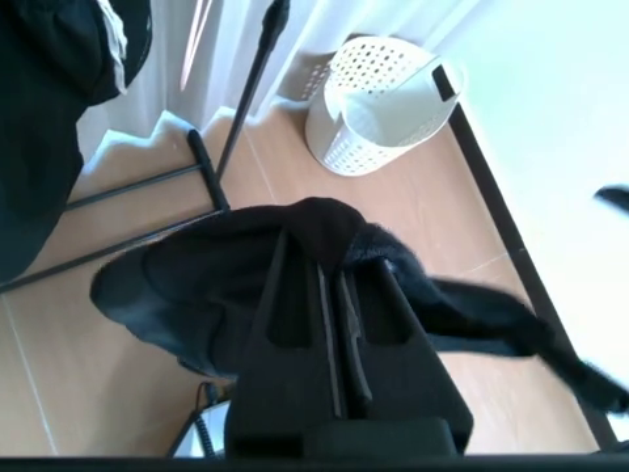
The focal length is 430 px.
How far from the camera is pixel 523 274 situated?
1.712 meters

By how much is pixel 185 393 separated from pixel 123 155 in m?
0.757

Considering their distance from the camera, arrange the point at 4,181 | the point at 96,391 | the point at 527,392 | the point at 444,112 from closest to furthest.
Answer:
the point at 4,181 → the point at 96,391 → the point at 444,112 → the point at 527,392

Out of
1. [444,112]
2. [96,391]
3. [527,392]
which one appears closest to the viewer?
[96,391]

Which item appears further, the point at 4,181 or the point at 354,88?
the point at 354,88

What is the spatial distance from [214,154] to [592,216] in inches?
49.09

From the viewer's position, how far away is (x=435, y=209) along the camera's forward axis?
1.672 metres

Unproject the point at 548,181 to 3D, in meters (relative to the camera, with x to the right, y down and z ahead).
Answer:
(0.794, -0.186, 1.508)

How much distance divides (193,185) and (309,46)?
55.7cm

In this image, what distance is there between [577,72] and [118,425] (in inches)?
65.59

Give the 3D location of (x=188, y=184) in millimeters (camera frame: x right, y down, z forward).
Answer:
(-410, -169, 1373)

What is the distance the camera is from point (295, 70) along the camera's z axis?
137.0 cm

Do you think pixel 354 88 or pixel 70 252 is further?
pixel 354 88

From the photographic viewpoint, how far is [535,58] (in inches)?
55.36

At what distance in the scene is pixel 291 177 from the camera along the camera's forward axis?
1503 mm

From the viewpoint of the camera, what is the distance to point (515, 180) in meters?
1.615

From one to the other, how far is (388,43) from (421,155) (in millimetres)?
478

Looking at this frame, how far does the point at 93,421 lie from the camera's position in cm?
113.2

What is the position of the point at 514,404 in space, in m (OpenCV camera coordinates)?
(0.721, 0.610, 1.595)

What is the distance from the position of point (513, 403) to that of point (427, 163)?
94.0 centimetres

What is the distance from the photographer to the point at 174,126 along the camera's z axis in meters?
1.402

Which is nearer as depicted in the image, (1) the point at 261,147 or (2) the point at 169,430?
(2) the point at 169,430

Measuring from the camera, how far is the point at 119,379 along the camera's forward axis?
1.178 metres
